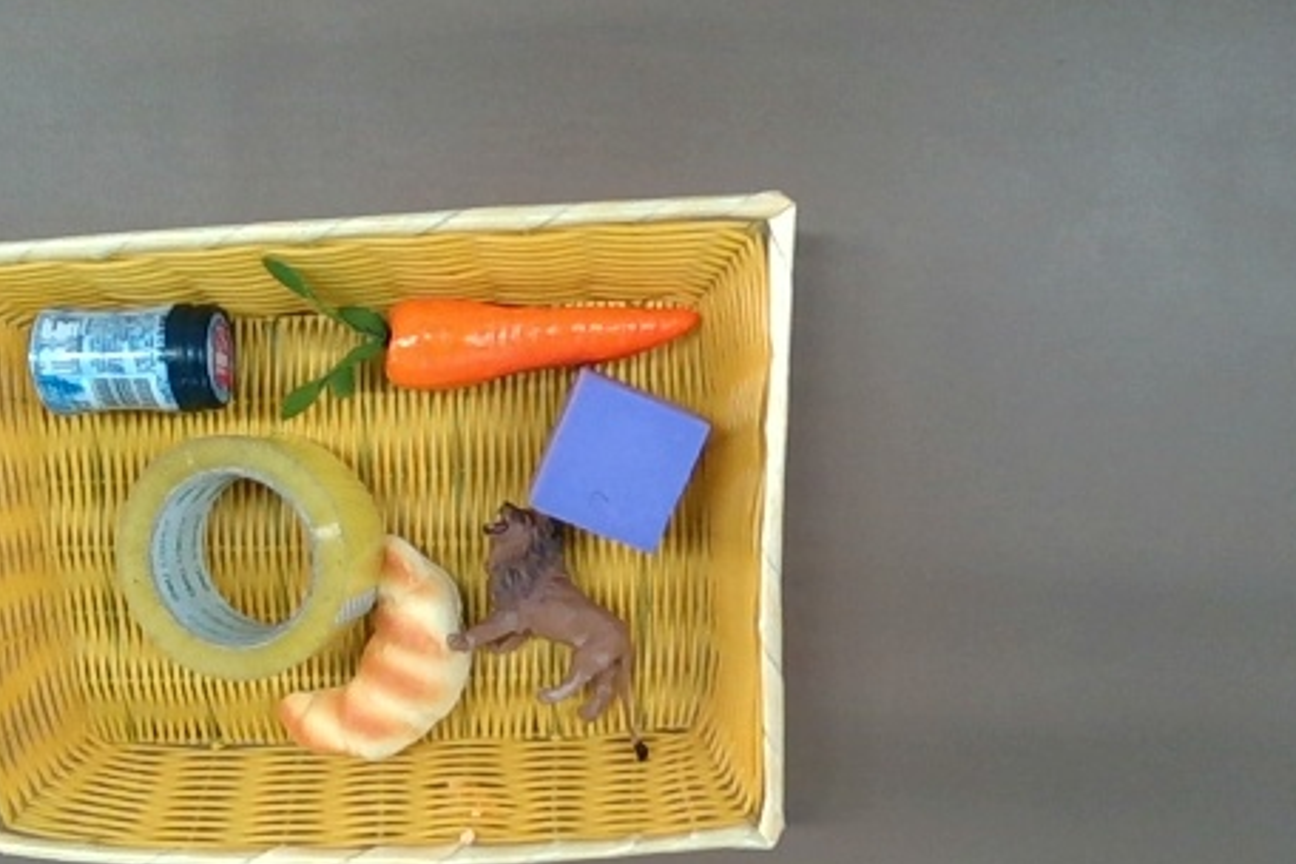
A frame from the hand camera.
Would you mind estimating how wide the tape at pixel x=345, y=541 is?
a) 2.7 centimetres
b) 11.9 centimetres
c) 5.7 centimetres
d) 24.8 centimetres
b)
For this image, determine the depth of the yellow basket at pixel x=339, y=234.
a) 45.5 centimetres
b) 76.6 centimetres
a)
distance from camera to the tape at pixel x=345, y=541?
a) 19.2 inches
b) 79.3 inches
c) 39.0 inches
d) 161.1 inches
a)
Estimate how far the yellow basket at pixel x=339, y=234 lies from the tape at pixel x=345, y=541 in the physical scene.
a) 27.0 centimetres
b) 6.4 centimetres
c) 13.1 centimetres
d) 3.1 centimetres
c)
